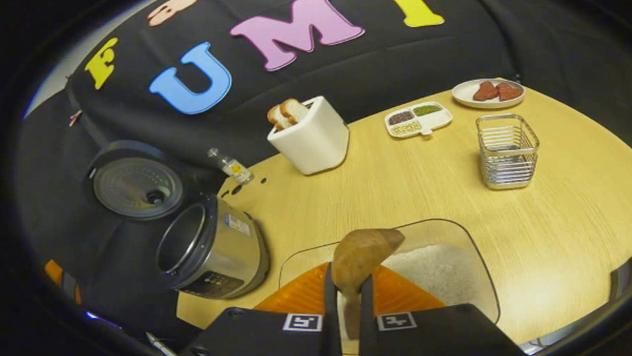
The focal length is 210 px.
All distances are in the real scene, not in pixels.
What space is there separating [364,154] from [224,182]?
74.1 cm

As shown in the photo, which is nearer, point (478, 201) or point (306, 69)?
point (478, 201)

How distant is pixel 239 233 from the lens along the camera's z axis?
34.1cm

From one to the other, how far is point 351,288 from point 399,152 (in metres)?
0.379

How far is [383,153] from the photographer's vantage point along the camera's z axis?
1.482 ft

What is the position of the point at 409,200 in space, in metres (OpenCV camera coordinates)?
(0.152, 0.040, 0.321)

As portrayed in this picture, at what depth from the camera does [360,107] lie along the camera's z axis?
724mm

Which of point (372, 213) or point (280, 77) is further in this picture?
point (280, 77)

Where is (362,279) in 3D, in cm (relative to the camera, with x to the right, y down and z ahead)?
(2.5, 6.5, 10.6)

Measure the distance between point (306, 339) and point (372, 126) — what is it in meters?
0.595

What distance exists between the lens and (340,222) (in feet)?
1.223

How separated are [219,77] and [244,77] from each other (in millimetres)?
109

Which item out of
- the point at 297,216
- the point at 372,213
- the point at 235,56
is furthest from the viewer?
the point at 235,56

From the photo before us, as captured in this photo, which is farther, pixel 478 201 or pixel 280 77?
pixel 280 77

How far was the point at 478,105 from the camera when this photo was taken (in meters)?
0.363

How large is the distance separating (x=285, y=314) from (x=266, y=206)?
510mm

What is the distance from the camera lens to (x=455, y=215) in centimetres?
25.1

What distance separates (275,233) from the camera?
45.6cm

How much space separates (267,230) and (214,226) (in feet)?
0.637

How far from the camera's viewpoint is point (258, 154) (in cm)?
94.2

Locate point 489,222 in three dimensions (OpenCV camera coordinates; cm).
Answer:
(23.1, 6.6, 20.7)

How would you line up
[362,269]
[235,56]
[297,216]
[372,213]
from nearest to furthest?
[362,269] → [372,213] → [297,216] → [235,56]

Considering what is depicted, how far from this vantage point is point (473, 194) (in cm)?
25.3
